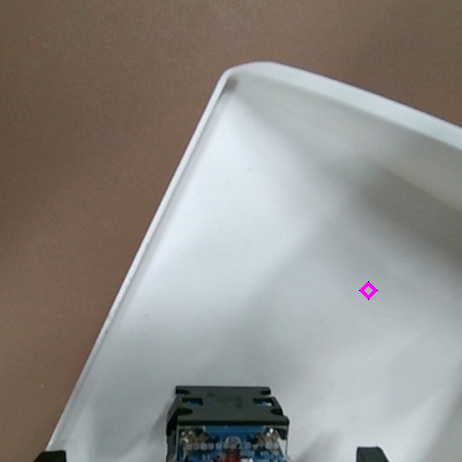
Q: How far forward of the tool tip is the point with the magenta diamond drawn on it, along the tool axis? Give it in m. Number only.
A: 0.010
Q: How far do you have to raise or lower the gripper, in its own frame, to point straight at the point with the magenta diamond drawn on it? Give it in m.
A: up by 0.055
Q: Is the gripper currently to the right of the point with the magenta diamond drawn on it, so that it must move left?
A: No.
